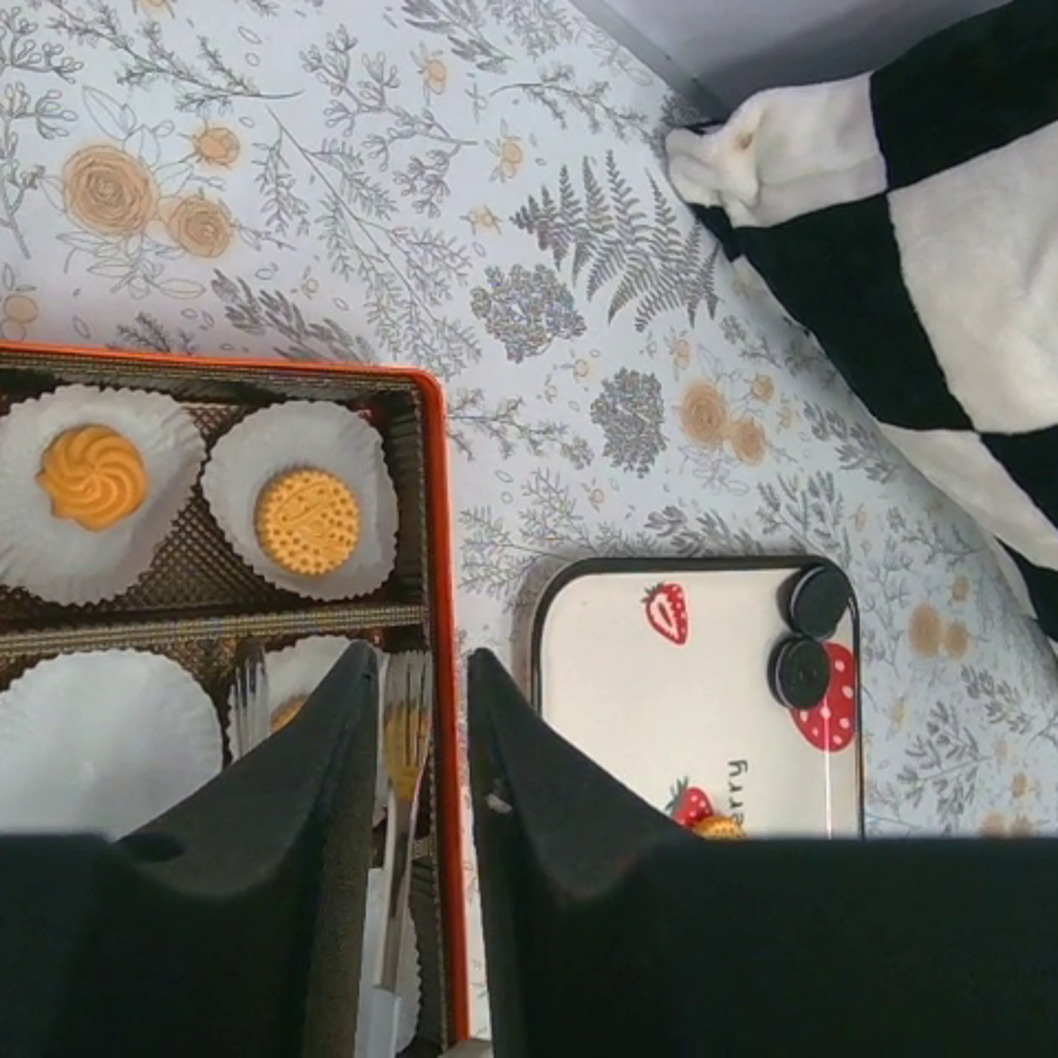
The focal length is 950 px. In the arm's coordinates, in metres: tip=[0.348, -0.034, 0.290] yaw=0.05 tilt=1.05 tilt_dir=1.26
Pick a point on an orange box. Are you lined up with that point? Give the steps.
Orange box: pixel (197, 605)
Spot straight below the gripper: (88, 626)
Gap right in the image ~ 0.047 m
Gap up in the image ~ 0.009 m
Image right, in the arm's axes = (cos(yaw), sin(yaw)) = (cos(0.05), sin(0.05)) = (0.999, 0.050)
Image up, in the arm's axes = (-sin(yaw), cos(yaw)) = (-0.050, 0.999)
Move = gap right * image right + gap up * image up = 0.047 * (0.999, 0.050) + 0.009 * (-0.050, 0.999) = (0.047, 0.011) m
Target = tip + move = (0.348, -0.034) + (0.047, 0.011) = (0.395, -0.023) m
Length of the move = sqrt(0.047**2 + 0.011**2) = 0.048 m
Lined up (within 0.02 m)? 0.048 >= 0.02, so no
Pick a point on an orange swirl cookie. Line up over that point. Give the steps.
Orange swirl cookie: pixel (93, 474)
Spot straight below the gripper: (88, 626)
Gap right in the image ~ 0.000 m
Gap up in the image ~ 0.060 m
Image right, in the arm's axes = (cos(yaw), sin(yaw)) = (cos(0.05), sin(0.05)) = (0.999, 0.050)
Image up, in the arm's axes = (-sin(yaw), cos(yaw)) = (-0.050, 0.999)
Move = gap right * image right + gap up * image up = 0.000 * (0.999, 0.050) + 0.060 * (-0.050, 0.999) = (-0.003, 0.060) m
Target = tip + move = (0.348, -0.034) + (-0.003, 0.060) = (0.345, 0.026) m
Length of the move = sqrt((-0.003)**2 + 0.060**2) = 0.060 m
Lined up to begin with (within 0.02 m)? 0.060 >= 0.02, so no
